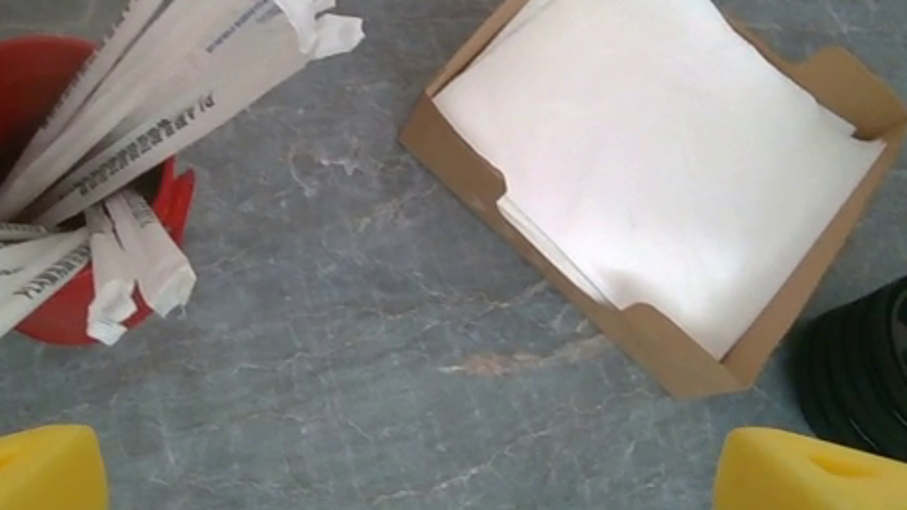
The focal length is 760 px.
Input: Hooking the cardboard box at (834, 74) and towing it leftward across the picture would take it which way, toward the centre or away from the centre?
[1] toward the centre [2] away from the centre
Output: [1]
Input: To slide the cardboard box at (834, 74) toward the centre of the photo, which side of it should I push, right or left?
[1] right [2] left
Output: [1]
